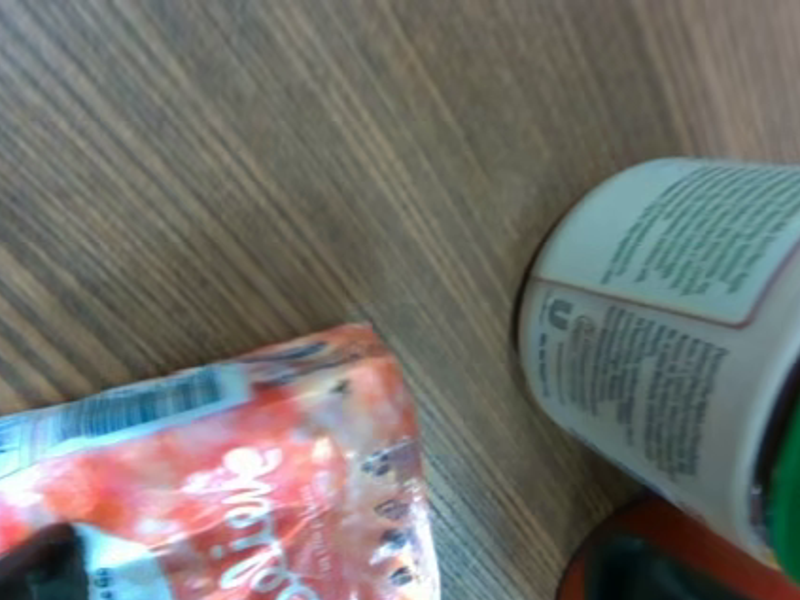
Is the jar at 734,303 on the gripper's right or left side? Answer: Right, I think.
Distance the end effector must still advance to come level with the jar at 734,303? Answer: 12 millimeters in the pointing direction.
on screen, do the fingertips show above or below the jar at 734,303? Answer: The fingertips appear below the jar at 734,303 in the image.
